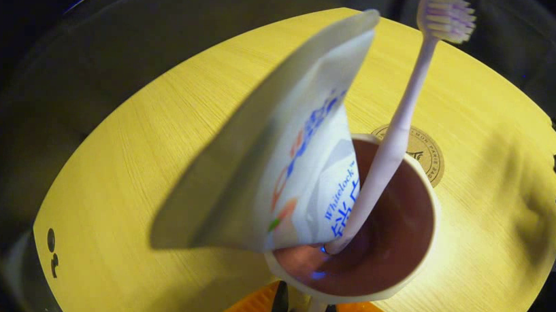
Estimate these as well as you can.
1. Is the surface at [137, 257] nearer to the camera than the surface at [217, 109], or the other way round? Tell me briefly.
Pretty sure it's the surface at [137, 257].
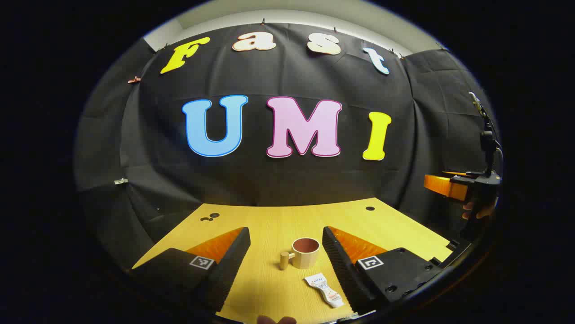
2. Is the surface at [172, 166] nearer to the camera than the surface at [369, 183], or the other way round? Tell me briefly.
Pretty sure it's the surface at [172, 166].
